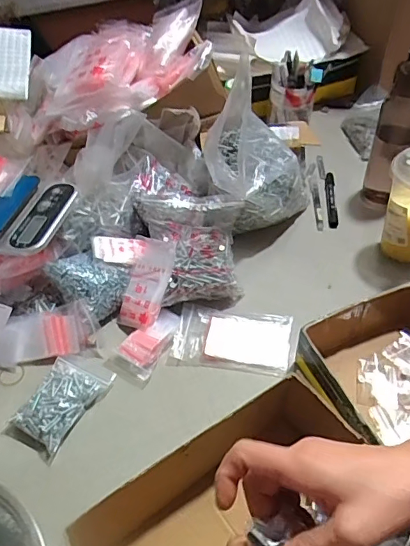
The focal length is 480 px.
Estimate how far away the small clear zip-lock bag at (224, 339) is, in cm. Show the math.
Opposite edges: (175, 333), (295, 348)
Real size across the view ≈ 16.4 cm
Apparent size = √((295 − 175)² + (348 − 333)²) = 121 px
Depth = focal length × real size ÷ apparent size = 480 × 16.4 ÷ 121 = 65.1 cm
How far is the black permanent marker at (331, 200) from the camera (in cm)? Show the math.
Opposite edges: (328, 172), (334, 229)
Real size across the view ≈ 10.0 cm
Apparent size = √((334 − 328)² + (229 − 172)²) = 57 px
Depth = focal length × real size ÷ apparent size = 480 × 10.0 ÷ 57 = 84.2 cm
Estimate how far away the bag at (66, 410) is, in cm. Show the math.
Opposite edges: (97, 358), (28, 446)
Real size across the view ≈ 14.2 cm
Apparent size = √((97 − 28)² + (446 − 358)²) = 112 px
Depth = focal length × real size ÷ apparent size = 480 × 14.2 ÷ 112 = 60.9 cm
